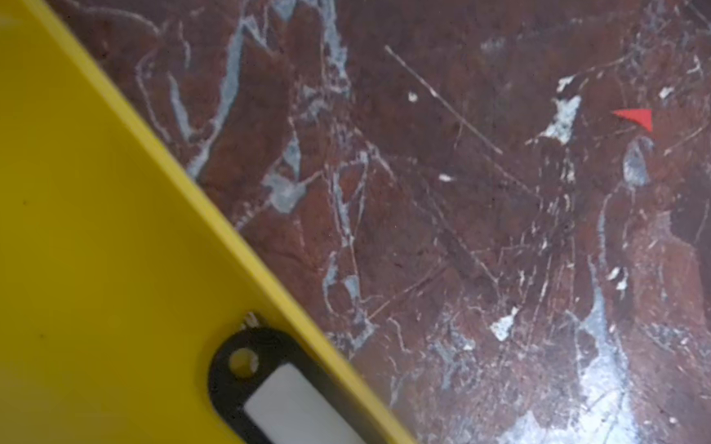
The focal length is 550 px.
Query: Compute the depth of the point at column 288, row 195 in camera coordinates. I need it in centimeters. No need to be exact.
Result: The point at column 288, row 195 sits about 13 centimeters away.
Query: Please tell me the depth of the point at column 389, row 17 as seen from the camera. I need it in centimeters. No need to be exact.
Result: Close to 13 centimeters.
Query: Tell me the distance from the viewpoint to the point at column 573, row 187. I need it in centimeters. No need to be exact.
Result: Looks like 14 centimeters.
